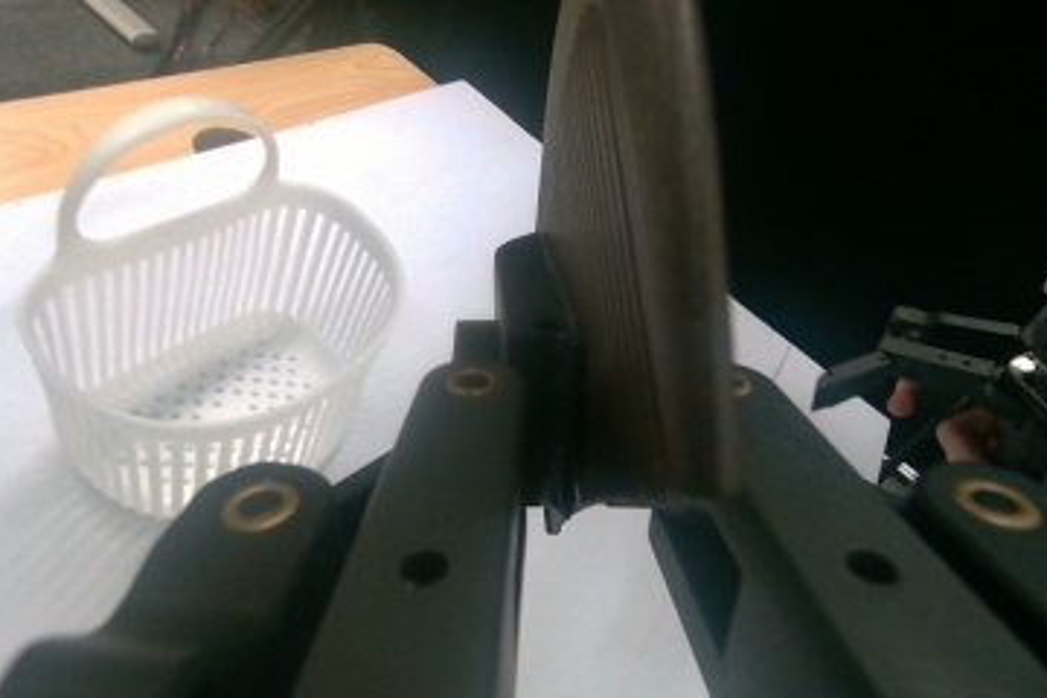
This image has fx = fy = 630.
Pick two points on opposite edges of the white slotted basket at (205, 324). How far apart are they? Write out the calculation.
Real span ≈ 15.1 cm
Edges: (117, 501), (275, 155)
Span in pixels = √((275 - 117)² + (501 - 155)²) = 380 px
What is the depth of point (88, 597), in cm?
23.4
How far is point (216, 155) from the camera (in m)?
0.41
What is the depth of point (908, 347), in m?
0.32
